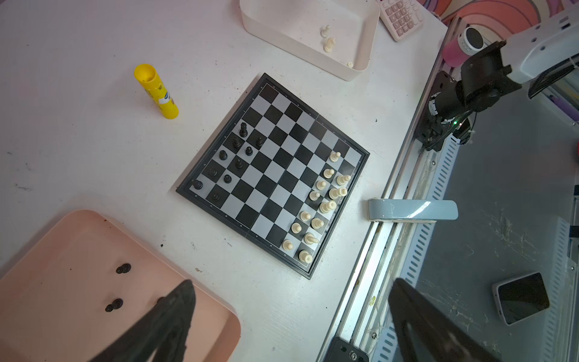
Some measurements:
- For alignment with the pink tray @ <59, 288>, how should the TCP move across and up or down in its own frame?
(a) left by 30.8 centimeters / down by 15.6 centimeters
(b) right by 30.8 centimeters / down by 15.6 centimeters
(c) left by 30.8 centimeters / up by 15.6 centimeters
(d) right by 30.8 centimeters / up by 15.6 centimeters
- a
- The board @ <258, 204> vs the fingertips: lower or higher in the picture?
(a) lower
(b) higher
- b
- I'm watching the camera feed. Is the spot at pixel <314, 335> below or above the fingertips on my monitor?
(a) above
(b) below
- b
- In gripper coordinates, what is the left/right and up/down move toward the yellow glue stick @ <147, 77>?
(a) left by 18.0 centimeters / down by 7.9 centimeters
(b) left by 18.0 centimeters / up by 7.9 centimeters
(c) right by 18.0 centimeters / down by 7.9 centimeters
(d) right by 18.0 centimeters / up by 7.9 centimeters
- b
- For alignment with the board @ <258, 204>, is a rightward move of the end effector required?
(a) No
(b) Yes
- a
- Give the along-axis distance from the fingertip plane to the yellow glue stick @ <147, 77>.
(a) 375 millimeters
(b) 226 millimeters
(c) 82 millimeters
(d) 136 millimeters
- b
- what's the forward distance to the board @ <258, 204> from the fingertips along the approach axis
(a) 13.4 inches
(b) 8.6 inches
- b
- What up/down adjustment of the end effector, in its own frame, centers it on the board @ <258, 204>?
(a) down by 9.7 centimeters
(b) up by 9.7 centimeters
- a
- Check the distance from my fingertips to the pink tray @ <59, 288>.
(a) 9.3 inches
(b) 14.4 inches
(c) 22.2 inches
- b
